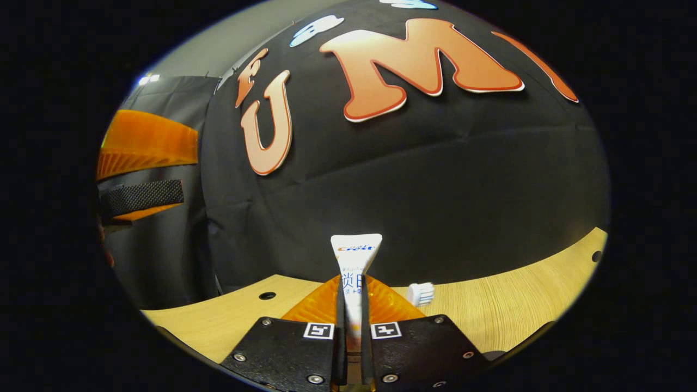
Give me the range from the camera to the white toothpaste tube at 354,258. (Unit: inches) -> About 5.6 inches
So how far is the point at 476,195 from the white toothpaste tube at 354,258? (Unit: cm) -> About 21.5 centimetres
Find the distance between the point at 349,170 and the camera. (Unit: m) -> About 0.313 metres
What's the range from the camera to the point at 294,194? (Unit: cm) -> About 39.7 centimetres
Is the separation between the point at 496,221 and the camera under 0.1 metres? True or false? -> False
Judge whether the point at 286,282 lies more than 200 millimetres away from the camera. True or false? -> True
